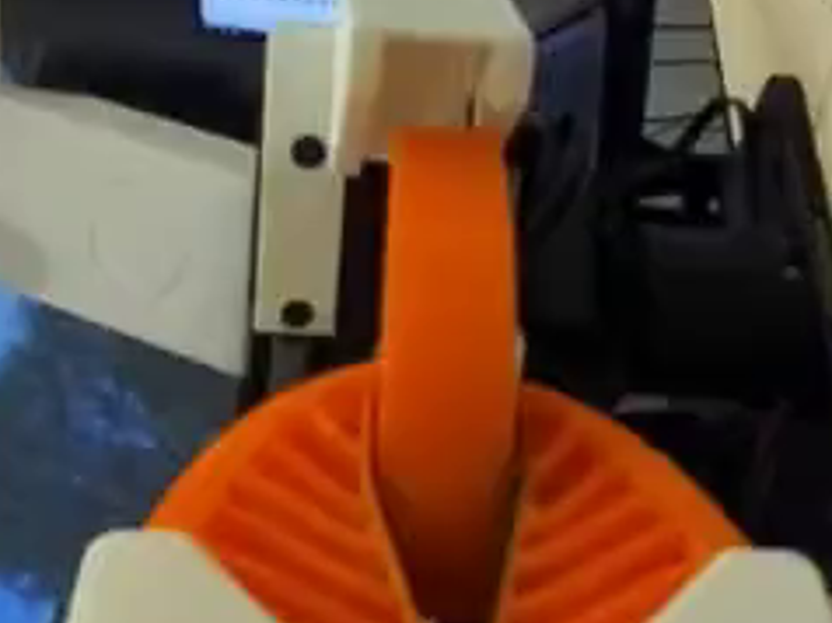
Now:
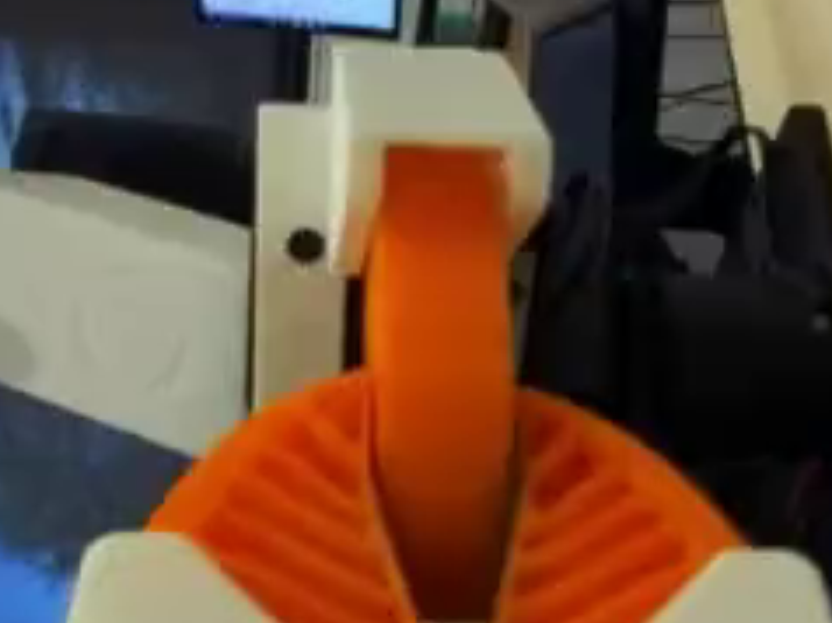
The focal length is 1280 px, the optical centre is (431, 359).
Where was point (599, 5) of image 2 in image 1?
[592, 0]
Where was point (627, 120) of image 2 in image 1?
[614, 115]
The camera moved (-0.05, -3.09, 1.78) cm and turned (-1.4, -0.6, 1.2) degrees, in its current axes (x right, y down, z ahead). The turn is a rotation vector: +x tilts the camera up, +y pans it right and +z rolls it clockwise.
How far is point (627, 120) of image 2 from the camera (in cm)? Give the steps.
Same point in image 1: (614, 115)
Lens distortion: small
Corrected for the turn = (614, 115) rotated by (1.4, 0.6, -1.2) degrees = (623, 78)
Disparity in y = 78 - 120 = -42 px
Pixels from centre = 78 - 359 = -281 px
Depth = (focal length * move down - pixels from centre * move ahead) / disparity = (1280 * (-3.09) - (-281) * 1.78) / (-42) = (-3955.2 - (-500.18)) / (-42) = -3455.02 / (-42) = 82.3 cm
